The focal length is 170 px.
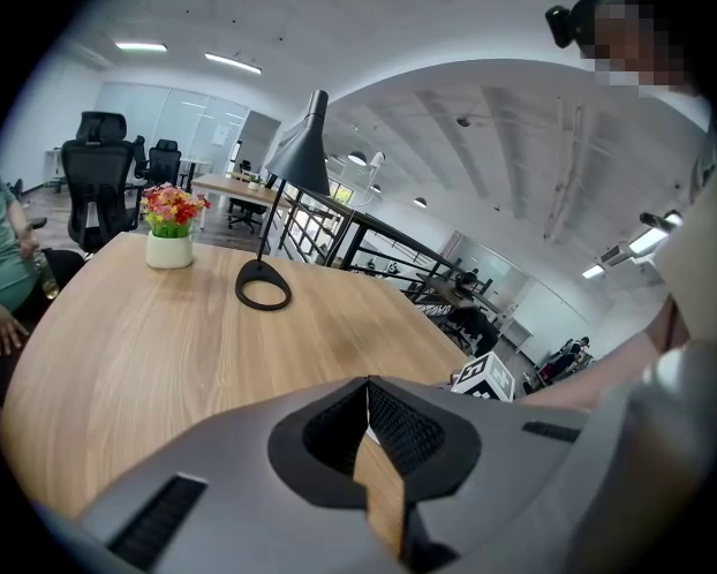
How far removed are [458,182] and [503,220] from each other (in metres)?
1.733

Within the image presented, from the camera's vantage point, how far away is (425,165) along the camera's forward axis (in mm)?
4177

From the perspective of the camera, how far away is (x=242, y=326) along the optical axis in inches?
12.00

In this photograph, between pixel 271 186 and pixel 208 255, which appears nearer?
pixel 208 255

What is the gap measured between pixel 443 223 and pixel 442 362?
18.521 ft

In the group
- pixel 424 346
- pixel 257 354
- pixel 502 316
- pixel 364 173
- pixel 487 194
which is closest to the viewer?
pixel 257 354

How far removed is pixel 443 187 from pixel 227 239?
576.0 cm

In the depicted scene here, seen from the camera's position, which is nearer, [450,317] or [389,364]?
[389,364]

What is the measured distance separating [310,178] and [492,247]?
5842 mm

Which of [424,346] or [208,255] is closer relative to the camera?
[208,255]

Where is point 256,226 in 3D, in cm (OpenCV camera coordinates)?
(-173.7, -103.2, 264.3)

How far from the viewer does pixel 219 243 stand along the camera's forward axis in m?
1.783

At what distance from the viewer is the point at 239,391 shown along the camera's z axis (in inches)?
8.10

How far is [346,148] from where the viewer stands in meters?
4.960

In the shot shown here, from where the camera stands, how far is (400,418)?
6.9 cm

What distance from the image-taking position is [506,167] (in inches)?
94.64

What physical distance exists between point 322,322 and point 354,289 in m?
0.268

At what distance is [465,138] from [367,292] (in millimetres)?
3954

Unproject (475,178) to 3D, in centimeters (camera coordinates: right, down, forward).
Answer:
(294.1, -277.4, 347.2)

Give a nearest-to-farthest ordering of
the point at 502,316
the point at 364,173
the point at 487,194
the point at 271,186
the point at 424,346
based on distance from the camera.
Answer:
the point at 424,346, the point at 271,186, the point at 487,194, the point at 502,316, the point at 364,173

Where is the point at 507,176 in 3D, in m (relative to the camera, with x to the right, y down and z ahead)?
(3.137, -2.346, 2.612)

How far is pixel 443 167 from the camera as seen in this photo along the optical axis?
386.3cm

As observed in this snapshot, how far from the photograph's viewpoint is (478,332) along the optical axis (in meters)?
2.102
